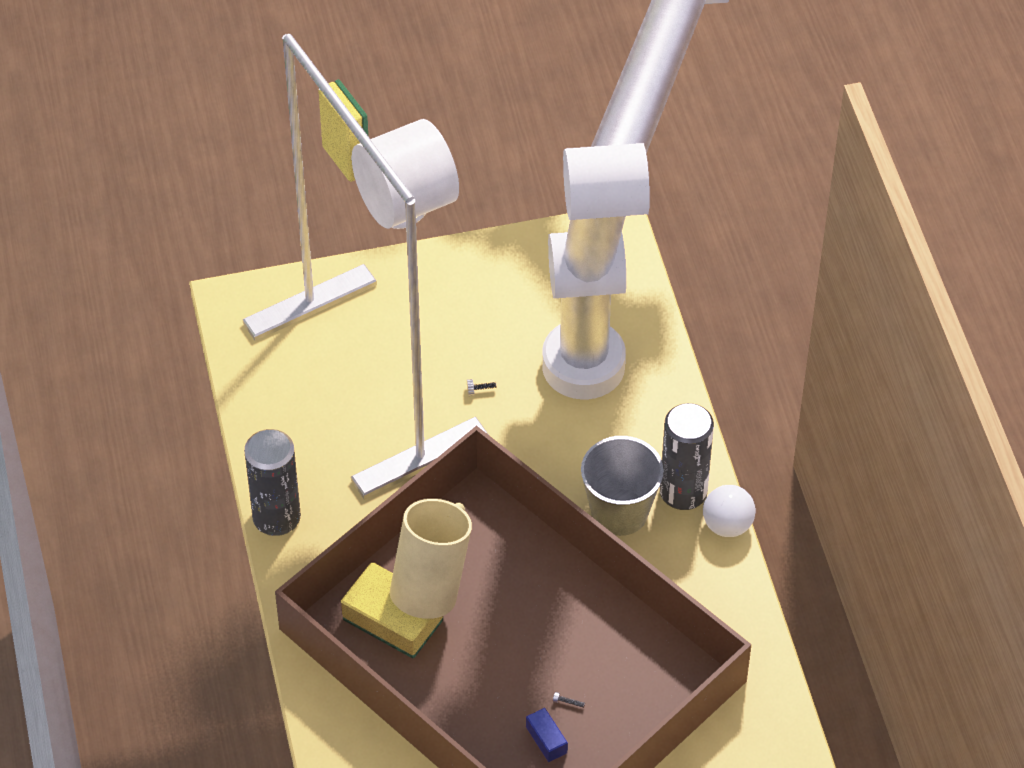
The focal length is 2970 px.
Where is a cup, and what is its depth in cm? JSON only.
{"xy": [621, 482], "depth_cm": 326.5}
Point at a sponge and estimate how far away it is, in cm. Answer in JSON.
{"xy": [384, 615], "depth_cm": 313.1}
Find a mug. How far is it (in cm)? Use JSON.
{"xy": [430, 558], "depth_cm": 306.4}
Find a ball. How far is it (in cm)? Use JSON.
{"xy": [729, 511], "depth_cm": 319.8}
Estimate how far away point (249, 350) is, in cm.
339.2
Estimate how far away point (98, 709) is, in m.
3.85
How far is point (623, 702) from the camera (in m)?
3.11
